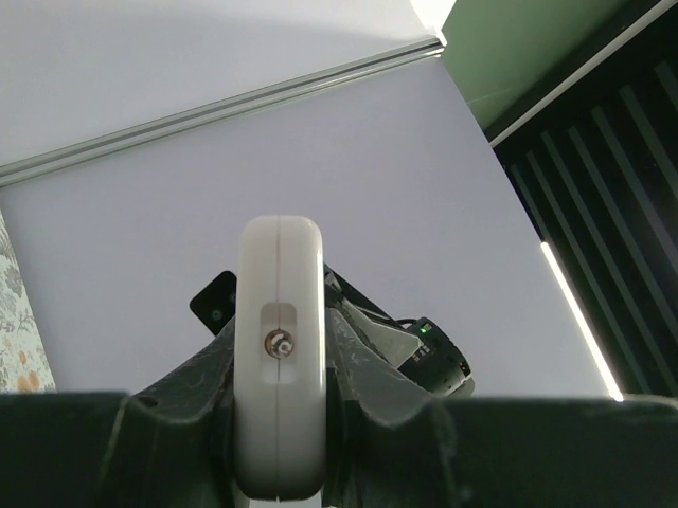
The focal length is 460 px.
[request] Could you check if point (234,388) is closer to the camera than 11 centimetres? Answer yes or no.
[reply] yes
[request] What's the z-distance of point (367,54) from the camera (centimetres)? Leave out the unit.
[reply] 95.2
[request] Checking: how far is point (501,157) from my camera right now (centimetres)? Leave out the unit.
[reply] 265.8
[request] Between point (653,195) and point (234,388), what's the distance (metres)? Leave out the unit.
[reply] 2.399
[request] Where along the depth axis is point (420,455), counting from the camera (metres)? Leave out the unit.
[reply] 0.038
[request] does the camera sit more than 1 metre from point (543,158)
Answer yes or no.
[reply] yes
